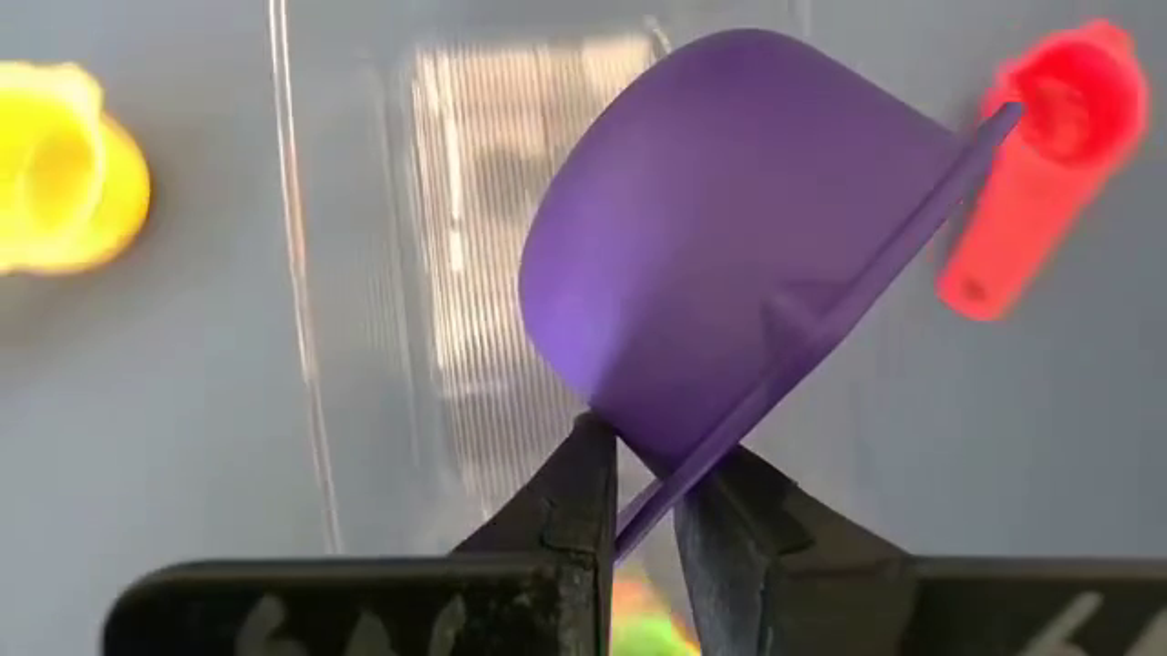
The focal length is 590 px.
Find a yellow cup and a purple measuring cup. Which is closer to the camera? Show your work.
Yellow cup: at (75, 175), depth ≈ 24.5 cm
Purple measuring cup: at (759, 183), depth ≈ 8.0 cm
Compare the depths: 8.0 < 24.5
Closer: purple measuring cup
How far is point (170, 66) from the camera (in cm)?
26.2
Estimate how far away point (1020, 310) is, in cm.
28.9
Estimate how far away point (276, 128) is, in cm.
26.4
